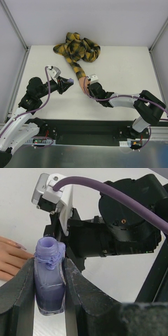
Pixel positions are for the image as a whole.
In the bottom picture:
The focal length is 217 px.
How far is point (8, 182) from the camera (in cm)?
56.4
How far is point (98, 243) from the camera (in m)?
0.30
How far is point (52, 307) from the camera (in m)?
0.13
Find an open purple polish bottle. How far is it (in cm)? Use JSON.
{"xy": [50, 279], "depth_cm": 11.9}
